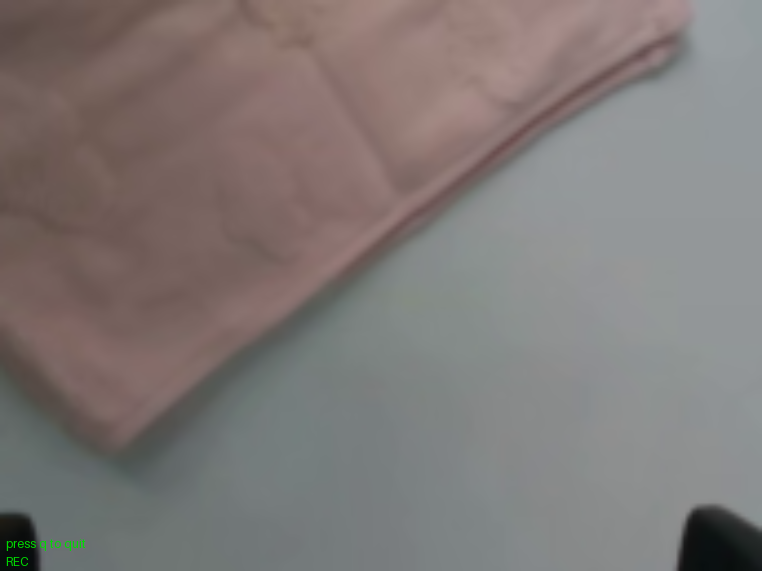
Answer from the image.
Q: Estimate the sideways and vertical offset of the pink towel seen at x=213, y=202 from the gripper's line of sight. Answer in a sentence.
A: Lining up the fingers on the pink towel seen at x=213, y=202 means moving them 3 centimeters to the left and 2 centimeters up.
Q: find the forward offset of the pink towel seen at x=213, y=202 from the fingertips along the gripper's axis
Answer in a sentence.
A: Only counting the approach direction, the pink towel seen at x=213, y=202 is forward of the fingertip plane by 13 centimeters.
